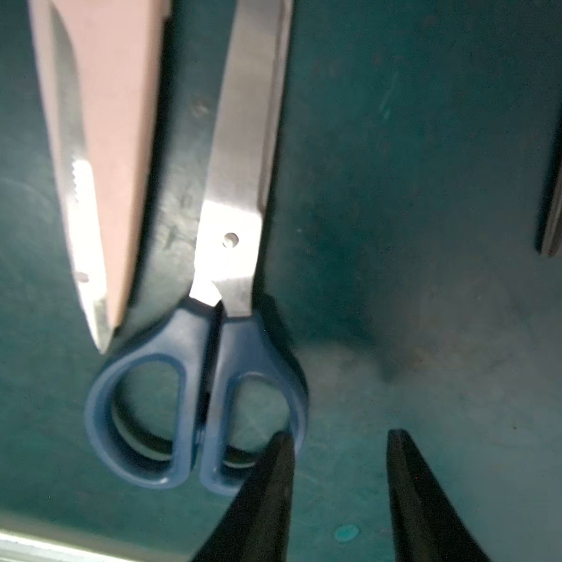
Relative to where the gripper currently aims, the small scissors lies 4.3 cm left and 3.1 cm up.
Looking down the gripper's axis, the fingertips are behind the small scissors by 1.2 cm.
